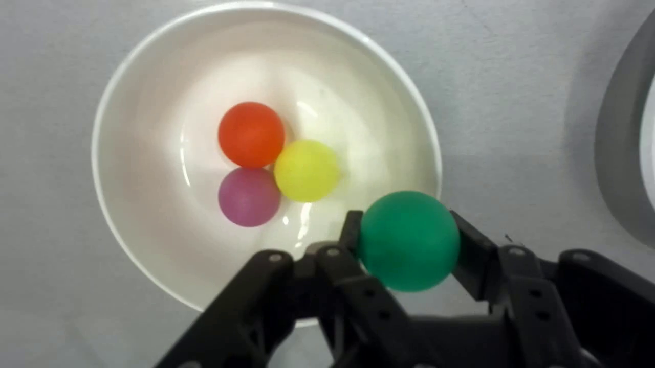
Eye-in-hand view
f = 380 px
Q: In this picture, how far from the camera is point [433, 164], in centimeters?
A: 18.9 centimeters
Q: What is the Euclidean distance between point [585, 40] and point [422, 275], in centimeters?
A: 18.9 centimeters
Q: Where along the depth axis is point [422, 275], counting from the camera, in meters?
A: 0.151 meters
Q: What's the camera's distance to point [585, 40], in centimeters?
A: 22.9 centimeters
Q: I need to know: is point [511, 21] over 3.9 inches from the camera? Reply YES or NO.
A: YES
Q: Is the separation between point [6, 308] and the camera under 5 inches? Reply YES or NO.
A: NO
